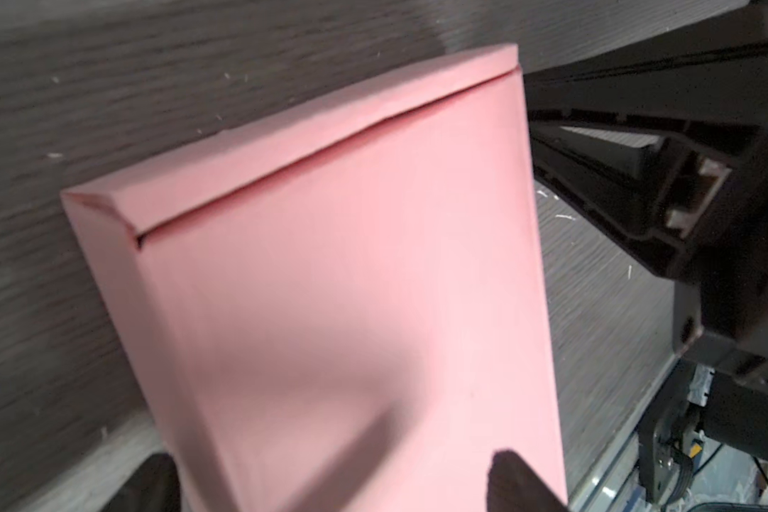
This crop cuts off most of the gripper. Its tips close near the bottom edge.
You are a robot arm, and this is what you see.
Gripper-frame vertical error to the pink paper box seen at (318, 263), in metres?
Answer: It's 0.041 m up in the gripper's frame.
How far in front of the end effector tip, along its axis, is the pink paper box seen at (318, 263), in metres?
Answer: Still 0.012 m.
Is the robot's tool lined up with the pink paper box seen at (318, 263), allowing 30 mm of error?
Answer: No
